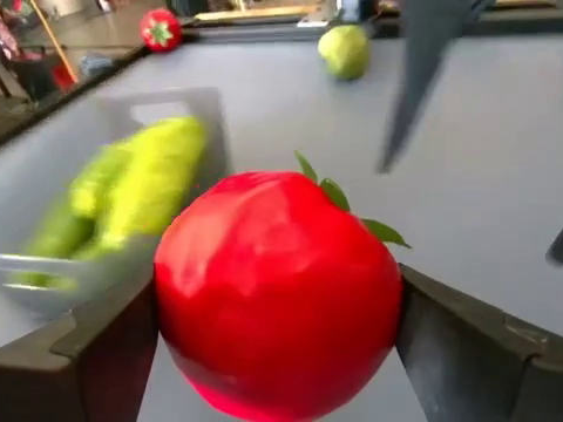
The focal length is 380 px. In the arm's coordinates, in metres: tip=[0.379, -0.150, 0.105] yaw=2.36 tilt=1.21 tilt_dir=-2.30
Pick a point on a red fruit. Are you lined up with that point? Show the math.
Red fruit: pixel (279, 279)
Going straight down, the gripper lands at: (275, 281)
Gap right in the image ≈ 0.002 m
Gap up in the image ≈ -0.021 m
Image right, in the arm's axes = (cos(yaw), sin(yaw)) = (cos(2.36), sin(2.36)) = (-0.710, 0.704)
Image up, in the arm's axes = (-sin(yaw), cos(yaw)) = (-0.704, -0.710)
Move = gap right · image right + gap up · image up = 0.002 · (-0.710, 0.704) + (-0.021) · (-0.704, -0.710) = (0.013, 0.016) m
Goal = tip + move = (0.379, -0.150) + (0.013, 0.016) = (0.392, -0.134) m
Length of the move = √(0.013² + 0.016²) = 0.021 m
Lined up (within 0.02 m)? 0.021 ≥ 0.02, so no
